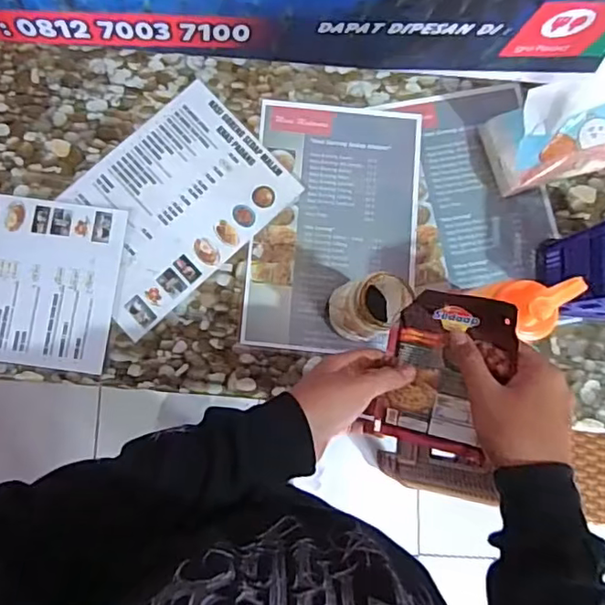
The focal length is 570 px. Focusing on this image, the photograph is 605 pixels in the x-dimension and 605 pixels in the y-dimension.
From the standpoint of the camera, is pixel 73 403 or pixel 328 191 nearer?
pixel 328 191

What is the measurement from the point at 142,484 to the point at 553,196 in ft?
2.135

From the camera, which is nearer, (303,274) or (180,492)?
(180,492)

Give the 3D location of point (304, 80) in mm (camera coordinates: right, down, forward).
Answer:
(-3, -303, 771)

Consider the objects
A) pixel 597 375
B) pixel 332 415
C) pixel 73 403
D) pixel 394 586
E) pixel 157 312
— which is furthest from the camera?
pixel 73 403

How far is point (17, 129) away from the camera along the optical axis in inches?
27.79

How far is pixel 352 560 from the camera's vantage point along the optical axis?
0.415 metres

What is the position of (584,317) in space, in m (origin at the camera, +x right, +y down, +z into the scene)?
(0.352, 0.016, 0.795)

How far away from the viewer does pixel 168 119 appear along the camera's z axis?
735 mm

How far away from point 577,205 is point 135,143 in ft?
1.926

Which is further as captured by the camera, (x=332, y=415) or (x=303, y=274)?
(x=303, y=274)

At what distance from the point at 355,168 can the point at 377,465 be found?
3.061 feet

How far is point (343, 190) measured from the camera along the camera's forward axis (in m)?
0.763

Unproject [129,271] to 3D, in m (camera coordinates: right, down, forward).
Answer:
(-0.225, -0.040, 0.706)

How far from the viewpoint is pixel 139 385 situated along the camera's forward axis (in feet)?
2.296

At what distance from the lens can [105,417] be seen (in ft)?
4.667

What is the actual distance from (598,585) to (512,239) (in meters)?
0.464

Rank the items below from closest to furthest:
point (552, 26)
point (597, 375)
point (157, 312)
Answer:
point (157, 312) < point (597, 375) < point (552, 26)

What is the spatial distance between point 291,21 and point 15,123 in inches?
29.57

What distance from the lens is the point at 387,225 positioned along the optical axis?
0.767 meters

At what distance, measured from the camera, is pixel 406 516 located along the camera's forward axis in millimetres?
1489

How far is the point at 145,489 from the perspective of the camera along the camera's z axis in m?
0.417

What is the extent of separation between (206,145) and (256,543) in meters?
0.510
